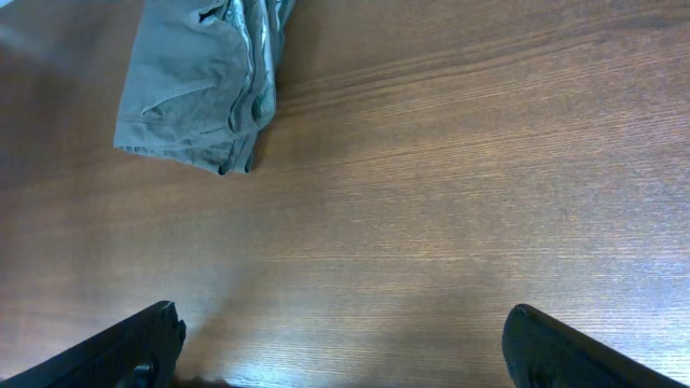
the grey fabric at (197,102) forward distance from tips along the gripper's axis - 375 millimeters.
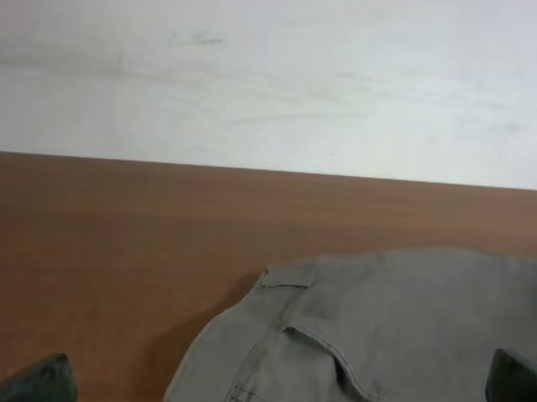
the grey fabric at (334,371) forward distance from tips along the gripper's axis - 159 millimeters.
